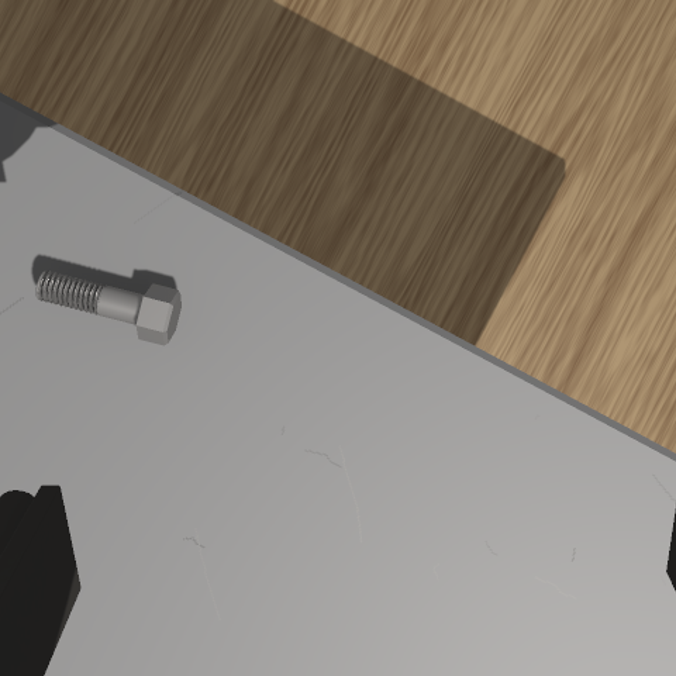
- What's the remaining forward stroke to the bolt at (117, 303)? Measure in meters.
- 0.109 m forward.
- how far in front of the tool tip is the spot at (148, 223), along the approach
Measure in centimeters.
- 12.7 cm or so.
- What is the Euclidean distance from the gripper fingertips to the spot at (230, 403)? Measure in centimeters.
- It measures 12.2 cm.
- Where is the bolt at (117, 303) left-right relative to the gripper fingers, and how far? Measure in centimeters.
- Probably 6.1 cm to the left.
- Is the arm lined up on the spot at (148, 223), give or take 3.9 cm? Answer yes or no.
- no
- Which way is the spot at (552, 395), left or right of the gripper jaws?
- I'm going with right.
